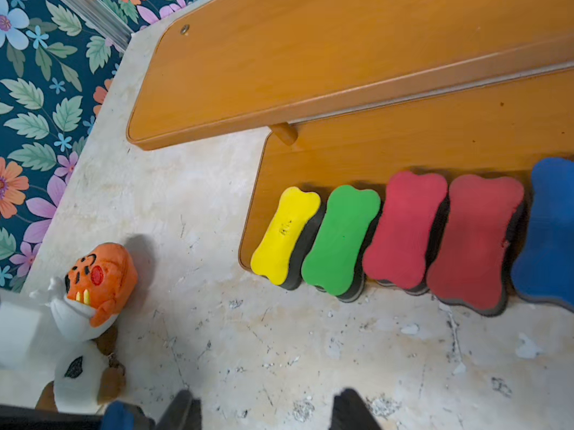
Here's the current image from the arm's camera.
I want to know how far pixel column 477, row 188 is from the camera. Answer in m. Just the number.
0.219

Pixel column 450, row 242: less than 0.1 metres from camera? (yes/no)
No.

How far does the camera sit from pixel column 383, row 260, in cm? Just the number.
23.0

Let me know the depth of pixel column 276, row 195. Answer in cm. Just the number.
32.3

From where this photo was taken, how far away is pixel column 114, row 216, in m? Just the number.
0.479

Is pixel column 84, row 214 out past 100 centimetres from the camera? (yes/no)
No.

